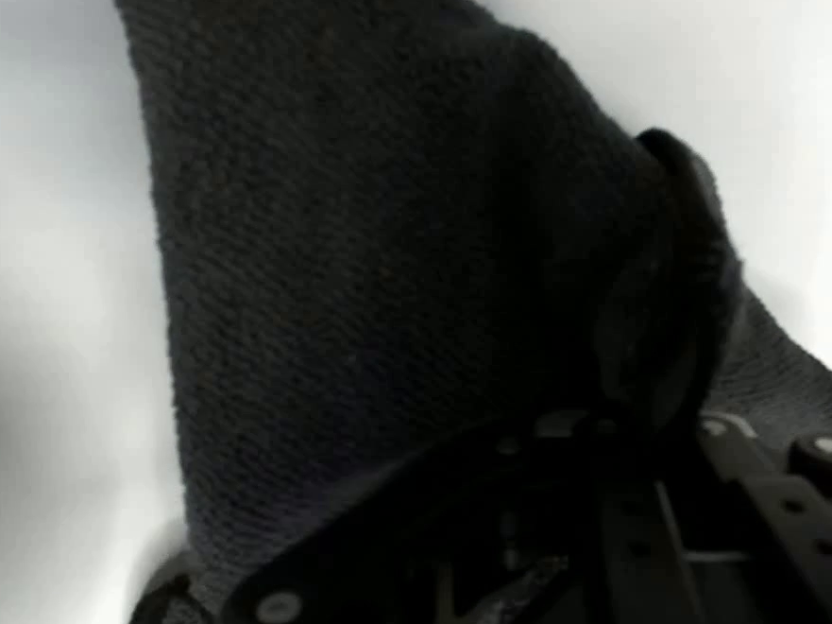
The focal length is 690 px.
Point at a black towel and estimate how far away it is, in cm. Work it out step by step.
Location: (411, 199)
Endpoints: (166, 294), (662, 229)
Size in the image = sqrt((662 - 166)^2 + (294 - 229)^2) = 500 px
True size ≈ 9.2 cm
Distance from the camera = focal length * true size / size in the image = 690 * 9.2 / 500 = 12.7 cm
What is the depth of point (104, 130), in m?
0.129
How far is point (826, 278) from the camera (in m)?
0.208
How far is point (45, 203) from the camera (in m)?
0.127
